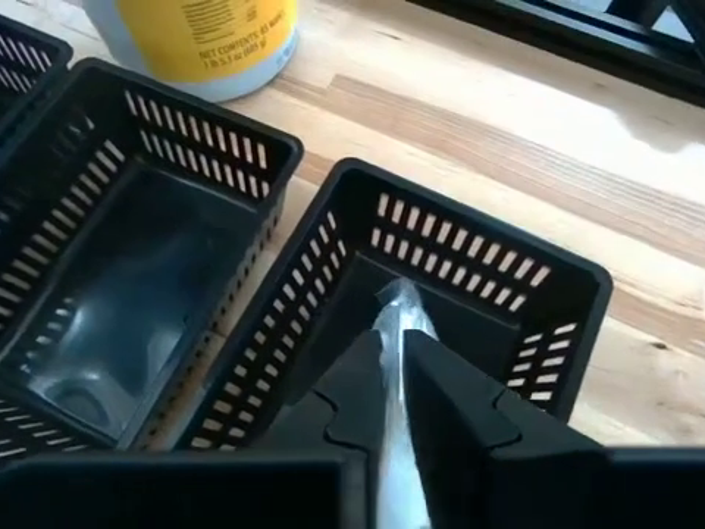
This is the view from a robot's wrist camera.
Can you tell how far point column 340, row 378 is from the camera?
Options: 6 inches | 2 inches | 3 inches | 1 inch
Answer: 3 inches
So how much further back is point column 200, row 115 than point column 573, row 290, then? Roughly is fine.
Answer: 1 inch.
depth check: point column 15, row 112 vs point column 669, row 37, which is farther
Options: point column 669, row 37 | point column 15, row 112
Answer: point column 669, row 37
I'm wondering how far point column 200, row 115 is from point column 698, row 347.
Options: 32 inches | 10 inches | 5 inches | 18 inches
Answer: 10 inches
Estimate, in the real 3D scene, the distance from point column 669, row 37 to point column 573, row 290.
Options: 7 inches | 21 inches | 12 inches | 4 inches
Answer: 7 inches
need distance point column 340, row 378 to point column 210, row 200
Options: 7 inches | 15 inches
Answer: 7 inches
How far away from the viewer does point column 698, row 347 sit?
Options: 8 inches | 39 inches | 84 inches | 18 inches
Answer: 8 inches
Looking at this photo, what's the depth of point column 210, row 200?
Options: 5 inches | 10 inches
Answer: 10 inches
